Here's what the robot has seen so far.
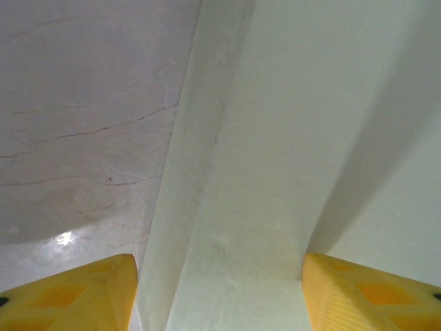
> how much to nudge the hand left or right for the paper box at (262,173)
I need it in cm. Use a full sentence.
With respect to the gripper tips, the lateral displacement of the paper box at (262,173) is 1.2 centimetres to the right.
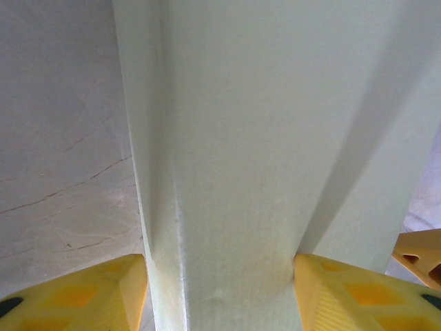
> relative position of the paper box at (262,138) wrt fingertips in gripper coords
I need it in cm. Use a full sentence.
Relative to the gripper's fingertips, the paper box at (262,138) is positioned 1.1 centimetres to the right, 4.8 centimetres up and 0.2 centimetres back.
